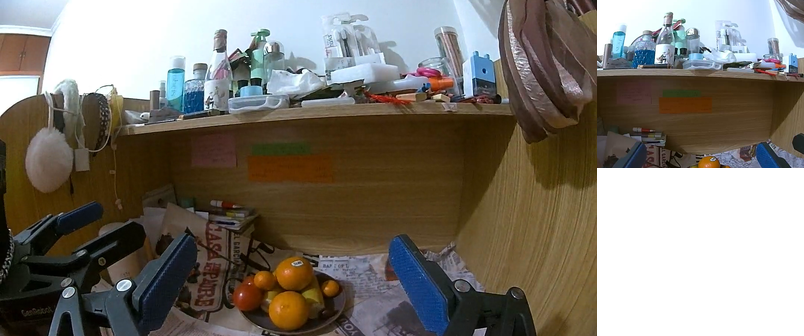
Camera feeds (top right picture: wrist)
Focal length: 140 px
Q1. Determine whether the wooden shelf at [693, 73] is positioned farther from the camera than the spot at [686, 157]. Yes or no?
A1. no

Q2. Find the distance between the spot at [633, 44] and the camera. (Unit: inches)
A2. Close to 18.8 in.

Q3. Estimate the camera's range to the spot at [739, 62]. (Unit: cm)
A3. I'd say 34.9 cm.

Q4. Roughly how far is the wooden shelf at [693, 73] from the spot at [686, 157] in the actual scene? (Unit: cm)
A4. They're about 35.0 cm apart.

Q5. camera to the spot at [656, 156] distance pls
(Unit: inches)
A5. Somewhere near 14.3 in.

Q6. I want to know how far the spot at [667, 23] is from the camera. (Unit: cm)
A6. Depth: 33.4 cm.

